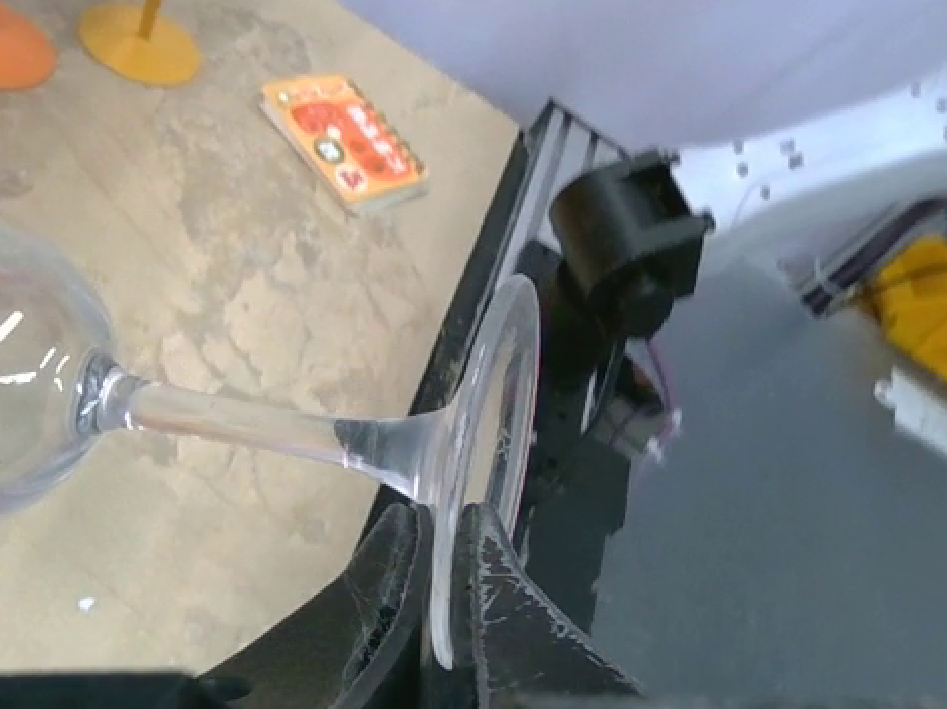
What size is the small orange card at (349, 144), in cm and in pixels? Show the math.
Actual size ≈ 11.4 cm
Edge pixels: (292, 80), (400, 200)
Size in the image = √((400 − 292)² + (200 − 80)²) = 161 px
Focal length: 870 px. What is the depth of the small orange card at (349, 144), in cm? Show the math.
Distance = focal length × actual size / size in the image = 870 × 11.4 / 161 = 61.6 cm
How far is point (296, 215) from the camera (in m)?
0.539
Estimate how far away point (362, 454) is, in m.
0.151
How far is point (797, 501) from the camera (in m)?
0.629
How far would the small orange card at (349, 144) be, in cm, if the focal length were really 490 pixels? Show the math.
Distance = focal length × actual size / size in the image = 490 × 11.4 / 161 = 34.7 cm
